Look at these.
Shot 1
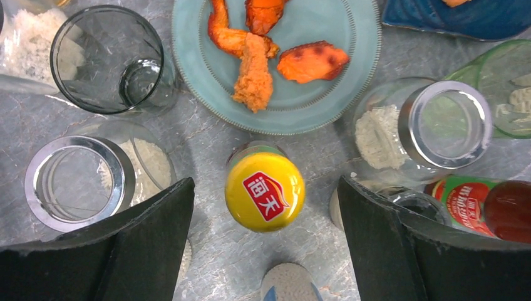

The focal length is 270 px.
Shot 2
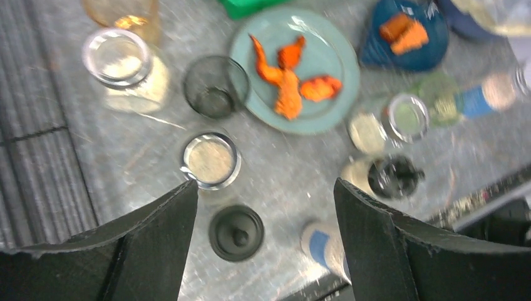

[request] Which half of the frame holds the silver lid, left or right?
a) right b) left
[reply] b
